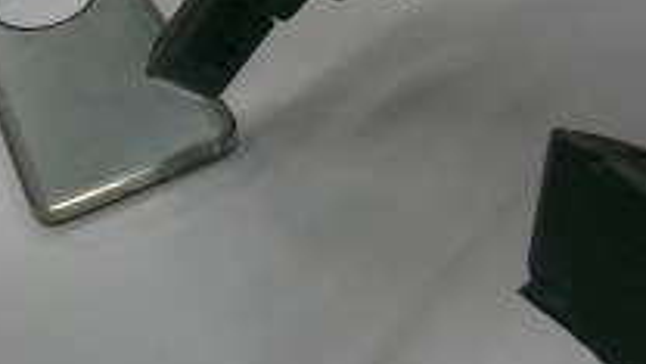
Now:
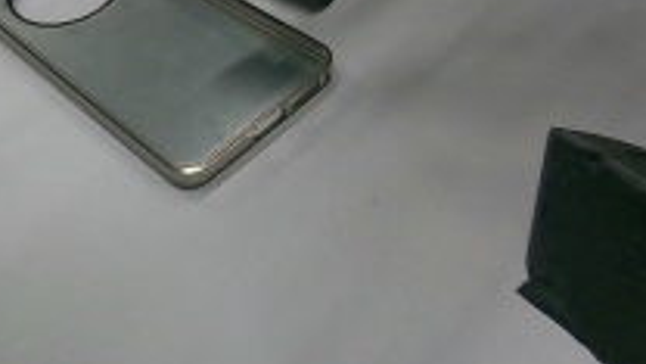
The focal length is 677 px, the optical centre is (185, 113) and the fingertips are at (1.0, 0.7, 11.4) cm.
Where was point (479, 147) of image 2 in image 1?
[406, 188]
